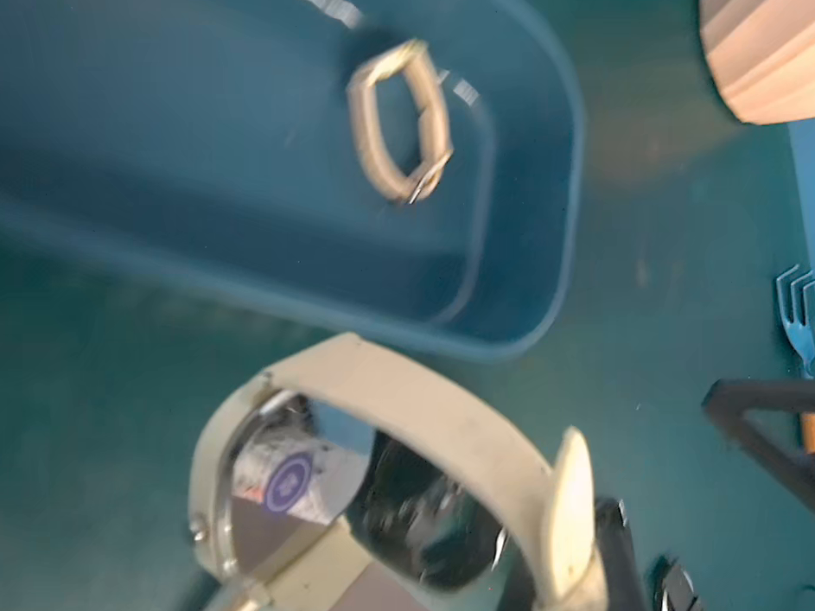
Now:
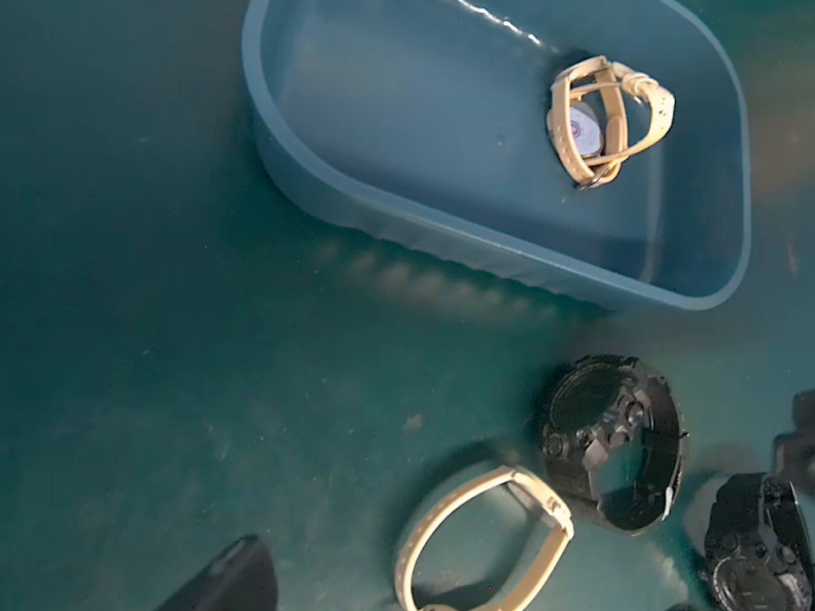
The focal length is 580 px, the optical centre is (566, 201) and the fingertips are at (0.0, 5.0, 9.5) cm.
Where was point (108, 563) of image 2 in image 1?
out of view
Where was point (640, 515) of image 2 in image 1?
[469, 564]
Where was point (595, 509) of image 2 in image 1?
[419, 578]
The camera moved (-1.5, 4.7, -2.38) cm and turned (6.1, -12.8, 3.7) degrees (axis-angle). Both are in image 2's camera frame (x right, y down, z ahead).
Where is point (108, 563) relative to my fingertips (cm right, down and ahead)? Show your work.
Match in image 1: out of view, so can't triangulate
Depth by eye ≈ 18.4 cm
Right of the camera ≈ -14.6 cm
Down from the camera ≈ 10.7 cm
From the fingertips = (right, down, depth) - fingertips = (-14.6, 10.7, 18.4) - (0.0, 5.0, 9.5) = (-14.6, 5.7, 8.9) cm
Between the fingers? no
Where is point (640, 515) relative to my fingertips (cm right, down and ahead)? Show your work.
Match in image 1: (469, 564)
Lens distortion: small
With the camera's turn undone = (469, 564) rotated by (-6.1, 12.8, -3.7) degrees = (624, 655)
Disparity in y = 655 - 515 = 140 px
Pixels from centre = 655 - 201 = 454 px
Depth = (focal length · move down - pixels from centre · move ahead) / disparity = (580 · 4.7 - 454 · (-2.38)) / 140 = (2726 - (-1080.52)) / 140 = 3806.52 / 140 = 27.2 cm
Right of the camera ≈ 3.5 cm
Down from the camera ≈ 13.7 cm
From the fingertips = (right, down, depth) - fingertips = (3.5, 13.7, 27.2) - (0.0, 5.0, 9.5) = (3.5, 8.7, 17.7) cm
Between the fingers? no
